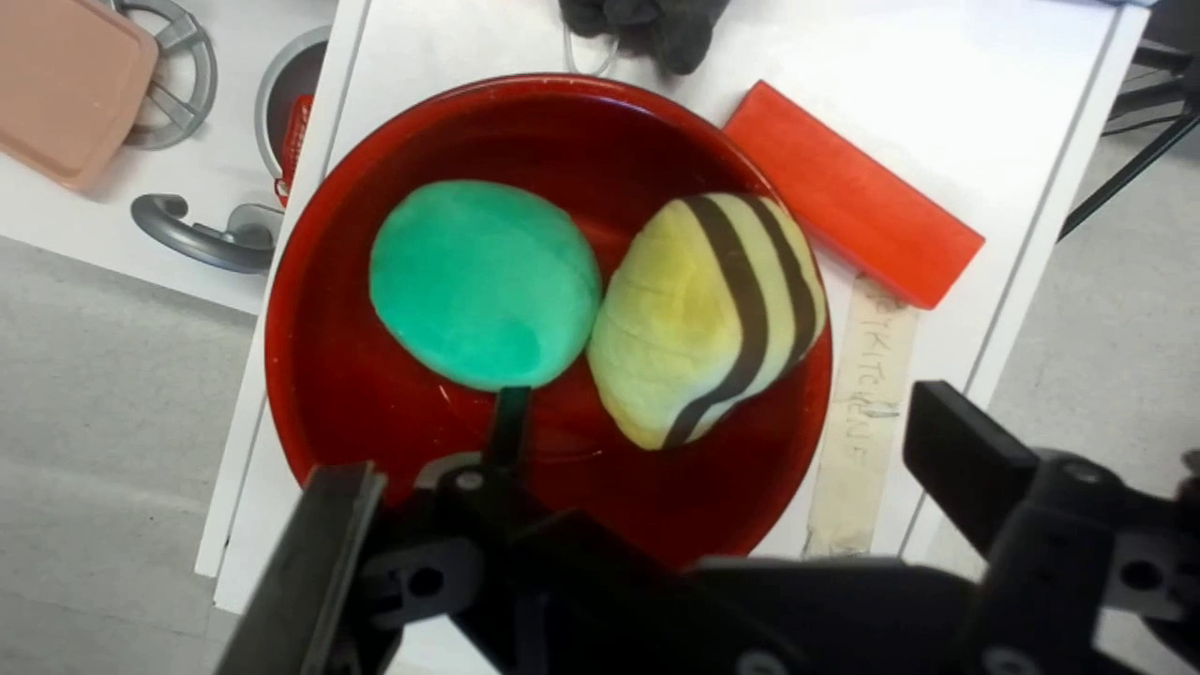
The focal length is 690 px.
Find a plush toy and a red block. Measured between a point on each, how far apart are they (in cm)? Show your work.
Plush toy: at (683, 319), depth ~ 16.4 cm
Red block: at (854, 192), depth ~ 22.5 cm
Difference across the image ~ 7.6 cm
Depth difference = 22.5 - 16.4 = 6.1 cm
Total distance = sqrt(difference across the image**2 + depth difference**2) = sqrt(7.6**2 + 6.1**2) = 9.7 cm
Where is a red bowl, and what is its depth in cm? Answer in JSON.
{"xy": [308, 412], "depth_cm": 19.3}
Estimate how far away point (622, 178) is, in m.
0.223
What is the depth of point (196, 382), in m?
1.098
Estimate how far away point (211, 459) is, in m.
1.115
